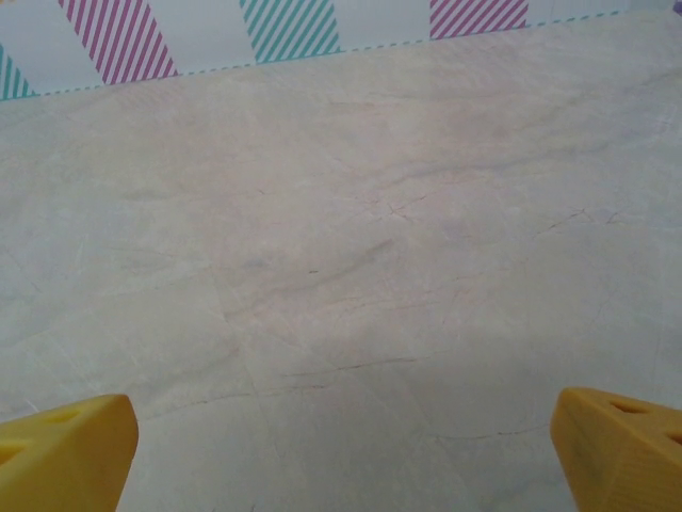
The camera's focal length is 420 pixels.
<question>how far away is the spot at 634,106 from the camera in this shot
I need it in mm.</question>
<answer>~269 millimeters</answer>
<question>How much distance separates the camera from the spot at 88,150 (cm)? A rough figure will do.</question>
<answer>~34 centimeters</answer>
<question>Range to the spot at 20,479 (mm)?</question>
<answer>~63 millimeters</answer>
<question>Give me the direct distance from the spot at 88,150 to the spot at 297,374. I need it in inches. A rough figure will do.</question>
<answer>~11 inches</answer>
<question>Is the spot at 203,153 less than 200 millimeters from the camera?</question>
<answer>no</answer>
